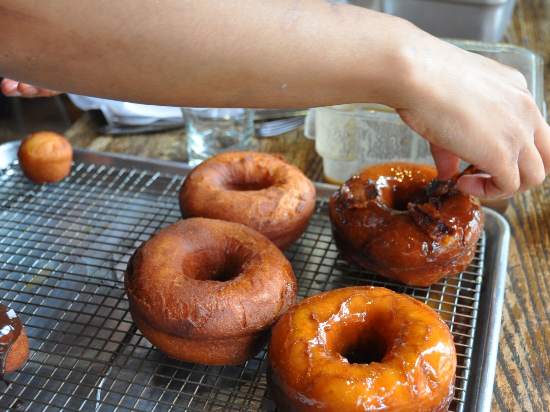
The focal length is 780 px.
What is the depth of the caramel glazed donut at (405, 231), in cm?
48.3
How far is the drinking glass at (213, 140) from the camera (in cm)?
64.3
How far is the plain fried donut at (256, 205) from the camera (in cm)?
52.0
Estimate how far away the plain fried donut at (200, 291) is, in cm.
43.6
